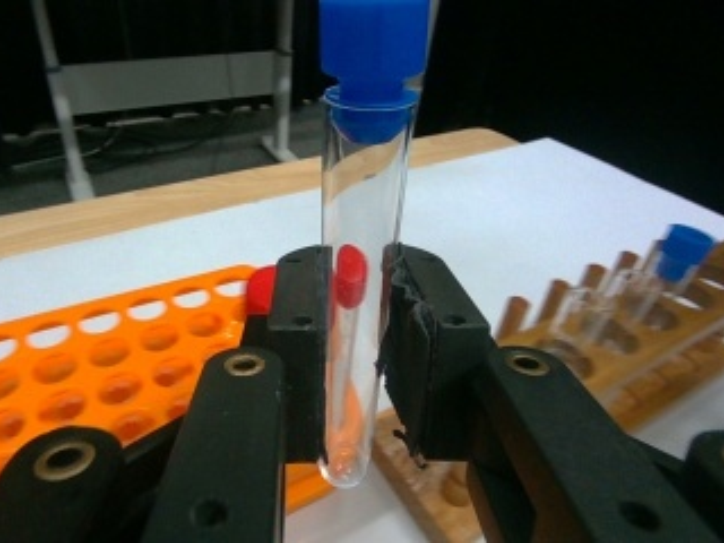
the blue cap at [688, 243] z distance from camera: 19 cm
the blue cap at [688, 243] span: 2 cm
